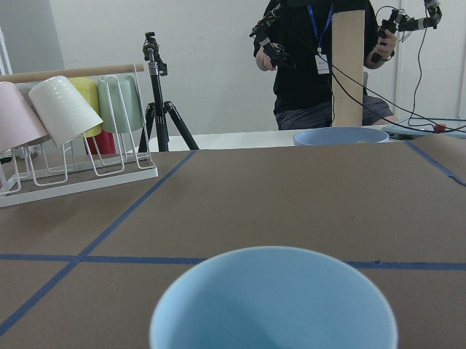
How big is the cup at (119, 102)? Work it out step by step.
Actual size: about 9.0 cm
Edges: (117, 74), (123, 132)
Size in the image = sqrt((123 - 117)^2 + (132 - 74)^2) = 58 px
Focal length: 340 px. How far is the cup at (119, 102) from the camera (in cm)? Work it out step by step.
Depth = focal length * actual size / size in the image = 340 * 9.0 / 58 = 52.8 cm
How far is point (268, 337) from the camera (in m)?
0.19
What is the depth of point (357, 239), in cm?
31.2
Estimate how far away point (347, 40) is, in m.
1.11
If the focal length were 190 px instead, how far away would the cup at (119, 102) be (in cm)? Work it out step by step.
Depth = focal length * actual size / size in the image = 190 * 9.0 / 58 = 29.5 cm
